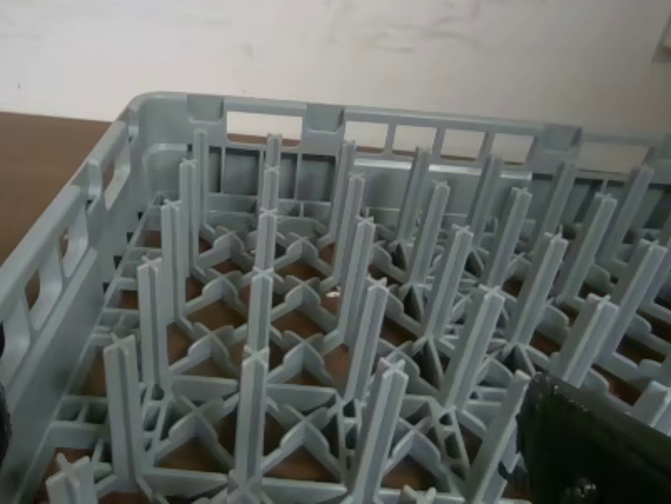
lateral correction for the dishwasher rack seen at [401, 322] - Right.
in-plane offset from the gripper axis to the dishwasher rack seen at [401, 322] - 8.8 cm to the right, 14.3 cm down.
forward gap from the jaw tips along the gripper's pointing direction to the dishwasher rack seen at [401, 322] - 21.2 cm.
